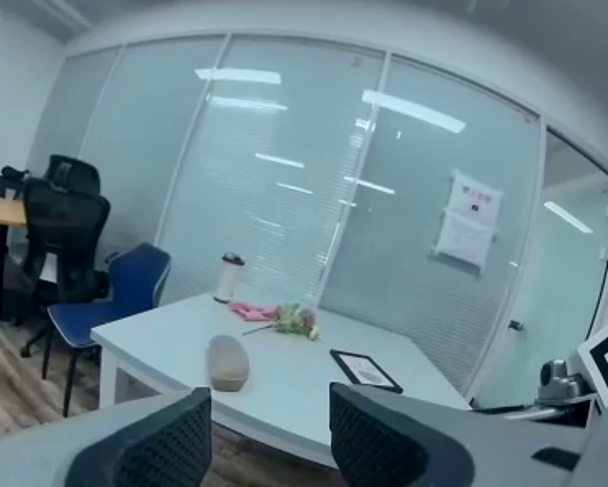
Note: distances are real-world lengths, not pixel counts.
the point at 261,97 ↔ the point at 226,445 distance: 1.953 meters
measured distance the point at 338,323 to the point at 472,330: 0.836 meters
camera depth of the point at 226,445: 0.937 meters
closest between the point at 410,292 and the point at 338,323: the point at 338,323
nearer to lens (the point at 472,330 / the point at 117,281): the point at 117,281
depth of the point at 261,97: 1.415 meters
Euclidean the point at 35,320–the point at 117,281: 0.754 meters
